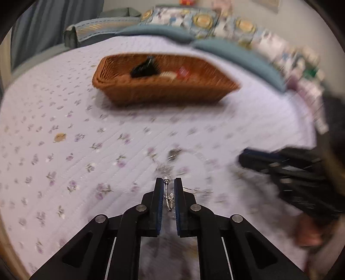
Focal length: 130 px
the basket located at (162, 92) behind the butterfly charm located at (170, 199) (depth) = 8.0 cm
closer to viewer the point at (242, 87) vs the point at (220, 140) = the point at (220, 140)
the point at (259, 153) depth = 13.3 cm
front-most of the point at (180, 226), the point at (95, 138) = the point at (180, 226)
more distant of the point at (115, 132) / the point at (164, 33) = the point at (164, 33)
